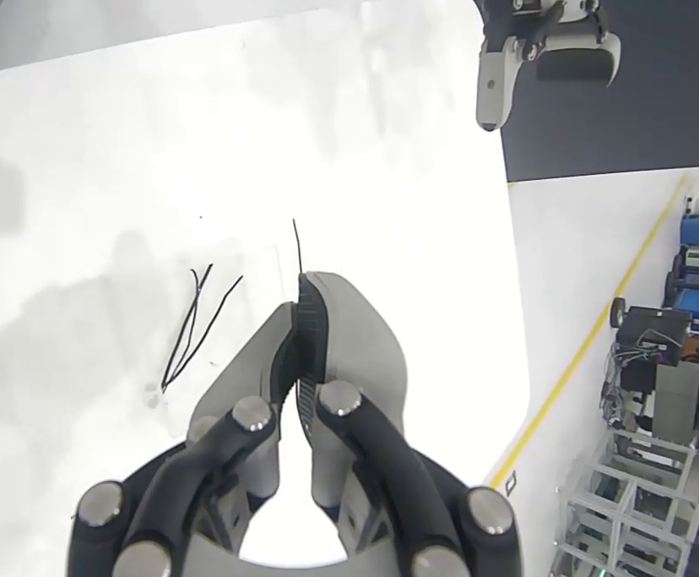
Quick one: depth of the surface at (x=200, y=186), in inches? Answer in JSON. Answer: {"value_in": 9.9}
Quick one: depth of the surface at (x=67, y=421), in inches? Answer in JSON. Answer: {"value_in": 8.1}
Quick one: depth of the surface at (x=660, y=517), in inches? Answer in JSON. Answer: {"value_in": 128.9}
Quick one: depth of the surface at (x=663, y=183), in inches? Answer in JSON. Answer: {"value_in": 149.4}
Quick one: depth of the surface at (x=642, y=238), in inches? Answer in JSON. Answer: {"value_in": 149.7}
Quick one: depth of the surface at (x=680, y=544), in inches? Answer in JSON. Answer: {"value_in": 107.9}
